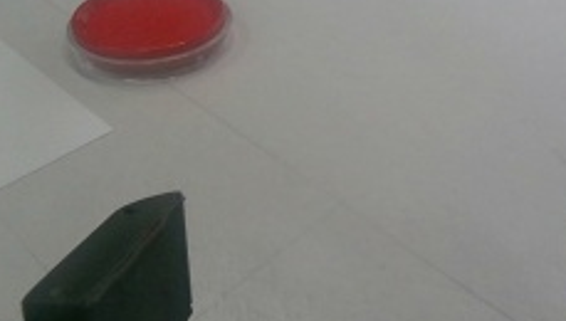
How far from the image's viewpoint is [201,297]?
17.2 cm

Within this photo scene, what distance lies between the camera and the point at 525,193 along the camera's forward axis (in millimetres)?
200

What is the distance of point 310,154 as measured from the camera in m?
0.221

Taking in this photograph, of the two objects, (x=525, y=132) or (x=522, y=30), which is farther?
(x=522, y=30)

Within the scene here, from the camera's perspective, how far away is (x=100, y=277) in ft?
0.226

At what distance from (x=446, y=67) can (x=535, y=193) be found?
0.090 meters

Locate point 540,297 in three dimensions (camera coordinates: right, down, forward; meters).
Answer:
(0.084, 0.045, 0.165)

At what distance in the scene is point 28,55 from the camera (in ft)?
0.927

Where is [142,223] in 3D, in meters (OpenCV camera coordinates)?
(-0.022, 0.010, 0.085)

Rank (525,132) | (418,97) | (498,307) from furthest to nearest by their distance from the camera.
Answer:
(418,97)
(525,132)
(498,307)

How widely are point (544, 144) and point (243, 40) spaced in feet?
0.519

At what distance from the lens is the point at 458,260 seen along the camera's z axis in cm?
17.8

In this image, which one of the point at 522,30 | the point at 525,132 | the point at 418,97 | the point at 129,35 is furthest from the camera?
the point at 522,30

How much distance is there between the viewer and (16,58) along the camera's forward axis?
28.2 cm

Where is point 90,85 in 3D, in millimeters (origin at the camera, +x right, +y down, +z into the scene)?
(-89, -35, 262)

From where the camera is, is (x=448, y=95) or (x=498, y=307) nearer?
(x=498, y=307)

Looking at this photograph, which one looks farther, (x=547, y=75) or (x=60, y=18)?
(x=60, y=18)

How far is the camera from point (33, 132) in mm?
237

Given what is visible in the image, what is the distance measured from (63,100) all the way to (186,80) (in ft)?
0.180

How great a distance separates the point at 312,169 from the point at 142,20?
128 millimetres

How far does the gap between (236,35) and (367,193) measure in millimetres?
131

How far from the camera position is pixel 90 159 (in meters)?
0.223

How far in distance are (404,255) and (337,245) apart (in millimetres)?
23
